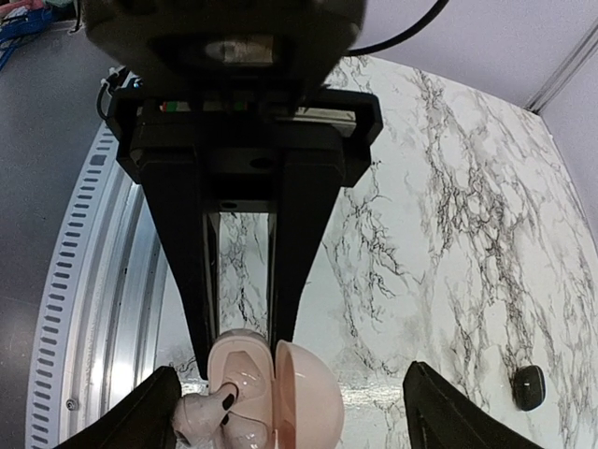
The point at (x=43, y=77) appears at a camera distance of 36cm.
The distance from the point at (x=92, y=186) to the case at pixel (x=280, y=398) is 32cm.
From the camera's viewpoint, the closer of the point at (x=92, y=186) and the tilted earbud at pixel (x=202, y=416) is the tilted earbud at pixel (x=202, y=416).
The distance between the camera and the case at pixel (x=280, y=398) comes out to 9cm.
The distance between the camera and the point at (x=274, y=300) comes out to 10cm.
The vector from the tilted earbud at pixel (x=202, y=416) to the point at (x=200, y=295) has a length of 4cm.
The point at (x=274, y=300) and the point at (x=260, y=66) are 7cm apart.
